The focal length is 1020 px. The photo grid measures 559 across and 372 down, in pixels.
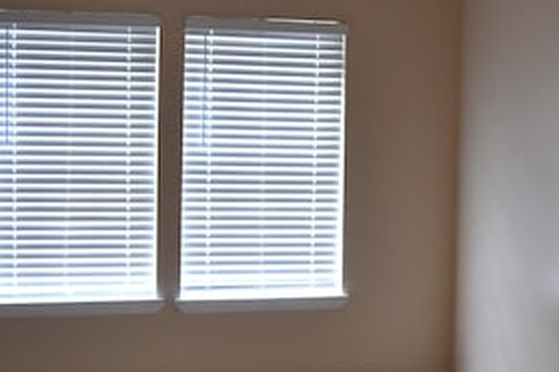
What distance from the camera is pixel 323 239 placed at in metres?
5.65

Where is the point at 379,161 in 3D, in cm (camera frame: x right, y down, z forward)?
(56, -14, 567)

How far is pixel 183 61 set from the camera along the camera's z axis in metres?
5.38

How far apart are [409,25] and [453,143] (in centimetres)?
71

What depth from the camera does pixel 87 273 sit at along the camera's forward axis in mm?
5335

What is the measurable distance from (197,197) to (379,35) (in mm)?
1340

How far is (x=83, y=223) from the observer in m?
5.31

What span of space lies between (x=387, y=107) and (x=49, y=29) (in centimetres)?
186

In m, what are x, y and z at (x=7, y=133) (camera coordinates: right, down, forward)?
(-1.38, -0.27, 5.19)

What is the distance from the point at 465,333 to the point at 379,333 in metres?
0.48

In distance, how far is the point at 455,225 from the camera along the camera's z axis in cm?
578

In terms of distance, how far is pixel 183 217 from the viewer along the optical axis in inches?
214

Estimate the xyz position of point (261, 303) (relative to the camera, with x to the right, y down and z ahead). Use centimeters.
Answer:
(-10, 64, 553)

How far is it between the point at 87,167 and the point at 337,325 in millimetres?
1628

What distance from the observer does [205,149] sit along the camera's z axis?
5.44m

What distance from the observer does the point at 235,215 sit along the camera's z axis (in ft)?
18.0

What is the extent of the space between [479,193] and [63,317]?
7.56ft

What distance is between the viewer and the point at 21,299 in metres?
5.27
